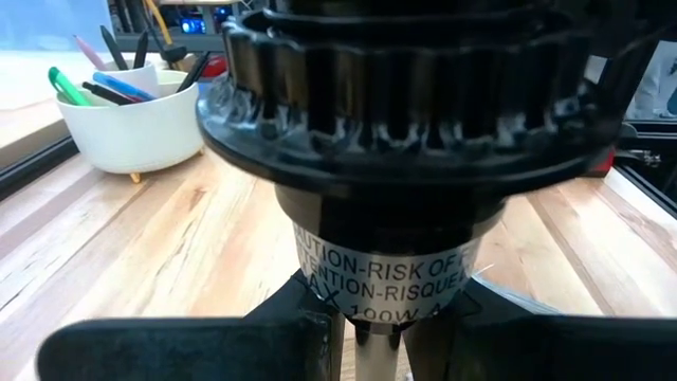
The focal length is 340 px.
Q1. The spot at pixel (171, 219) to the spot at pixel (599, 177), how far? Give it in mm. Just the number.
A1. 463

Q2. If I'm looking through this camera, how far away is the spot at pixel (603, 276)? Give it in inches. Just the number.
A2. 10.7

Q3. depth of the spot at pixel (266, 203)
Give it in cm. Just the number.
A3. 35.3

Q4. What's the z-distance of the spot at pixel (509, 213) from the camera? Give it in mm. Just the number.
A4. 336

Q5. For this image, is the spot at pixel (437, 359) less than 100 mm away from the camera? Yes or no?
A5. yes

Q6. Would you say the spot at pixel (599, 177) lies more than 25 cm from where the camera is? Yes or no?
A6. yes

